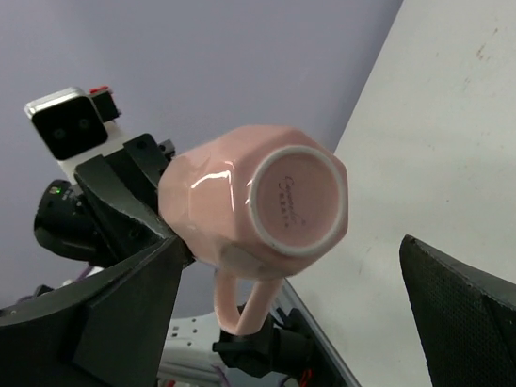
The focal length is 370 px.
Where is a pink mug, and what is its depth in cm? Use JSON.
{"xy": [254, 199], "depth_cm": 14.1}
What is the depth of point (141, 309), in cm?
11.1
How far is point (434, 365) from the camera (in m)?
0.112
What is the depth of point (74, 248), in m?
0.266
